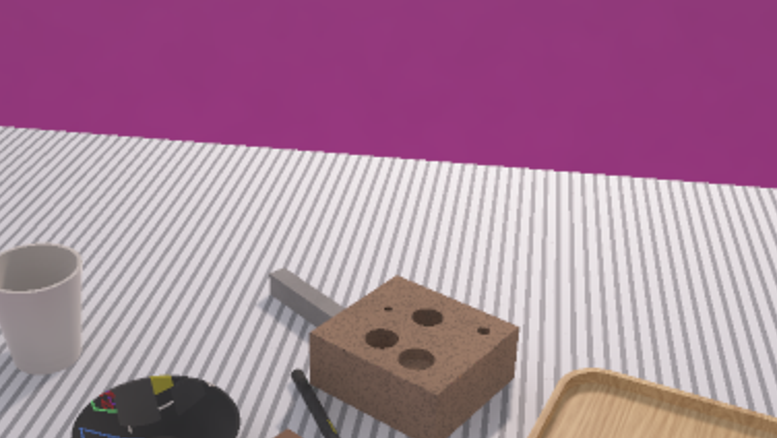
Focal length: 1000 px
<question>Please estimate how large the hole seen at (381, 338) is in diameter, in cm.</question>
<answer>Approx. 2.3 centimetres</answer>
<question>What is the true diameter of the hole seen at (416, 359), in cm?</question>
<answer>Approx. 2.5 centimetres</answer>
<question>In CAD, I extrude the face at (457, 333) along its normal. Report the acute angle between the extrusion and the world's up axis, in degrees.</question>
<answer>Approx. 0°</answer>
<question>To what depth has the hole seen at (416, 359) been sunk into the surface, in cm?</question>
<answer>Approx. 0.9 centimetres</answer>
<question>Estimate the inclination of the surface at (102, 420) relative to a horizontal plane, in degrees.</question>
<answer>Approx. 39°</answer>
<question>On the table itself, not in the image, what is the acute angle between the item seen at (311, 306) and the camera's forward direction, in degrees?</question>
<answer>Approx. 42°</answer>
